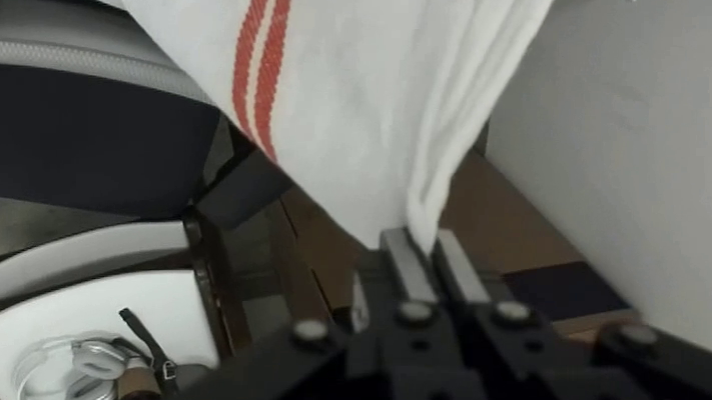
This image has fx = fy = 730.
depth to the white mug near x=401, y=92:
no white mug visible
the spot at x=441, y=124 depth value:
0.6 feet
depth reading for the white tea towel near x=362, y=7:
0.6 feet
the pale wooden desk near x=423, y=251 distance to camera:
pale wooden desk not visible
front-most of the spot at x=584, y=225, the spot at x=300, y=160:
the spot at x=300, y=160
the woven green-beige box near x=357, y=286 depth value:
not in view
